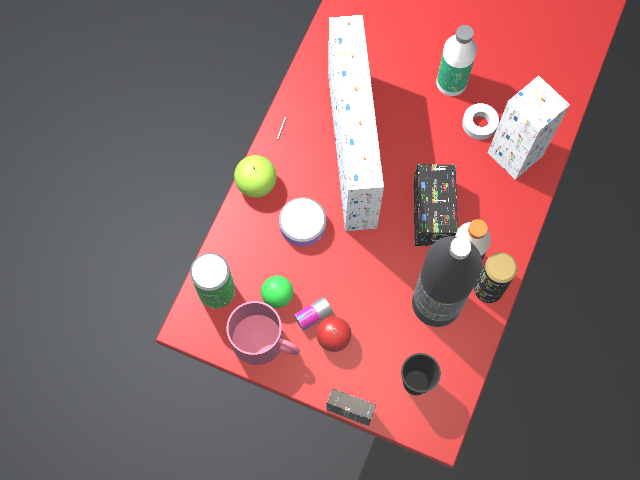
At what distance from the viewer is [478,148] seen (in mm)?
1807

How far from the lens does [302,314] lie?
65.71 inches

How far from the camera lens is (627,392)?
2.539 metres

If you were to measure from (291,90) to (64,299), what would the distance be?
1.101 meters

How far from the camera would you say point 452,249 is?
1414mm

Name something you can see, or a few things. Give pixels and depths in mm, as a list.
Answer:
- can (495, 277): 1584 mm
- box (527, 127): 1613 mm

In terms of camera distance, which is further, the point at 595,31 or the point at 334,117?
the point at 595,31

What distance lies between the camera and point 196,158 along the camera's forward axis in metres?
2.759

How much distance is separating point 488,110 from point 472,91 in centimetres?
5.9

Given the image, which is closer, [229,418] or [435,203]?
[435,203]

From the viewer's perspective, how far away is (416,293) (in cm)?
163.1

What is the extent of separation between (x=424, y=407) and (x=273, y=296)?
32.1 centimetres

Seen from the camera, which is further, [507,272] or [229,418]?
[229,418]

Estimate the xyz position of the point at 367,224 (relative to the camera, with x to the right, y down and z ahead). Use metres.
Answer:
(0.085, -0.028, 1.729)

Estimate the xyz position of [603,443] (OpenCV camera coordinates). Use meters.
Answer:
(0.734, 0.527, 2.496)

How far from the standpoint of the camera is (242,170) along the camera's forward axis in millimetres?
1721

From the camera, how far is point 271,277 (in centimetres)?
167.8

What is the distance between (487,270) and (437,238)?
14.3 cm
